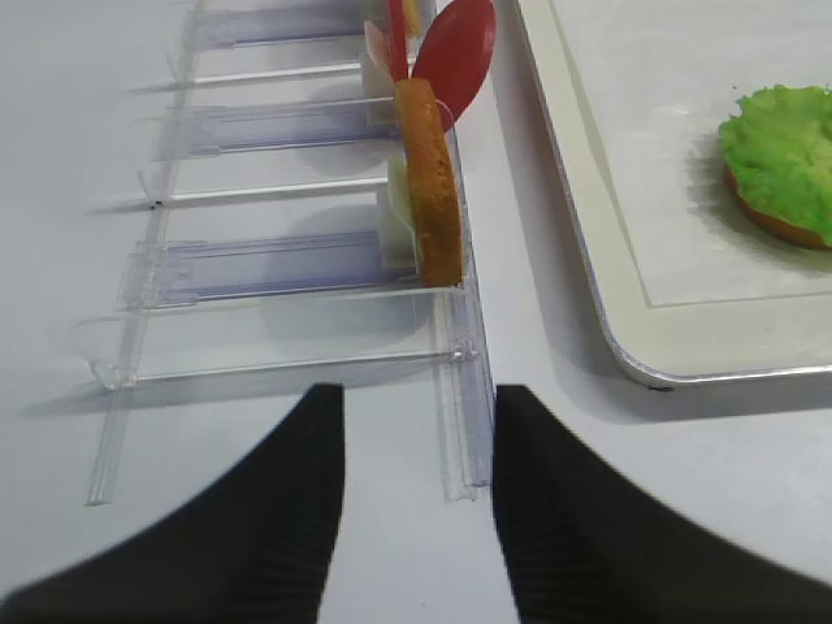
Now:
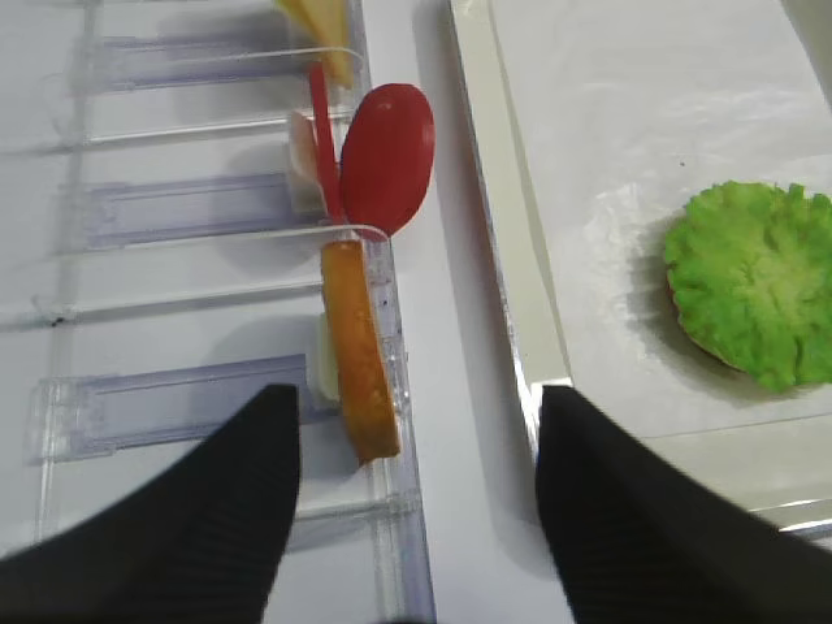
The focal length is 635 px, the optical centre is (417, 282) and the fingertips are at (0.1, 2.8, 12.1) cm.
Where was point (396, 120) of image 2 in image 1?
[463, 21]
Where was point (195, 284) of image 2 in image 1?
[280, 180]
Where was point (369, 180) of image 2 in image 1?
[437, 74]
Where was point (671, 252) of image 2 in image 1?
[726, 141]
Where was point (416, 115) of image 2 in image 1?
[481, 12]
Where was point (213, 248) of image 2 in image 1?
[297, 154]
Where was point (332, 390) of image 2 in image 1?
[405, 217]
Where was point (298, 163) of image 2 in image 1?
[373, 56]
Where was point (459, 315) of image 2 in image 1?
[521, 205]
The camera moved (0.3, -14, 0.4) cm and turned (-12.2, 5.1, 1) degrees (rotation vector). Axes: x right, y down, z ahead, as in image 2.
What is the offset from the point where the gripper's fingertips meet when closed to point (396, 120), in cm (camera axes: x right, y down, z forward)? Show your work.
Same point in image 1: (463, 21)
Lens distortion: small
Without the rotation = (463, 21) rotated by (12.2, -5.1, -1) degrees = (402, -155)
Parallax in y = -155 - 120 = -275 px
Pixels from centre = -155 - 282 = -437 px
Depth = (focal length * move down - pixels from centre * move ahead) / parallax = (635 * (-14) - (-437) * 0.4) / (-275) = (-8890 - (-174.8)) / (-275) = -8715.2 / (-275) = 31.7 cm
Right of the camera = (x - centre x) * depth / focal length = (396 - 417) * 31.7 / 635 = -1.0 cm
Down from the camera = (y - centre y) * depth / focal length = (120 - 282) * 31.7 / 635 = -8.1 cm
Offset = (right, down, depth) - fingertips = (-1.0, -8.1, 31.7) - (0.1, 2.8, 12.1) = (-1.1, -10.9, 19.6) cm
Would closing now pinch that exact spot? no
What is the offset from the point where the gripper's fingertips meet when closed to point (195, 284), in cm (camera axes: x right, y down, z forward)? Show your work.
Same point in image 1: (280, 180)
Lens distortion: small
Without the rotation = (280, 180) rotated by (12.2, -5.1, -1) degrees = (206, 33)
Parallax in y = 33 - 284 = -251 px
Pixels from centre = 33 - 282 = -249 px
Depth = (focal length * move down - pixels from centre * move ahead) / parallax = (635 * (-14) - (-249) * 0.4) / (-251) = (-8890 - (-99.6)) / (-251) = -8790.4 / (-251) = 35.0 cm
Right of the camera = (x - centre x) * depth / focal length = (195 - 417) * 35.0 / 635 = -12.2 cm
Down from the camera = (y - centre y) * depth / focal length = (284 - 282) * 35.0 / 635 = 0.1 cm
Offset = (right, down, depth) - fingertips = (-12.2, 0.1, 35.0) - (0.1, 2.8, 12.1) = (-12.3, -2.7, 22.9) cm
Would closing now pinch that exact spot? no
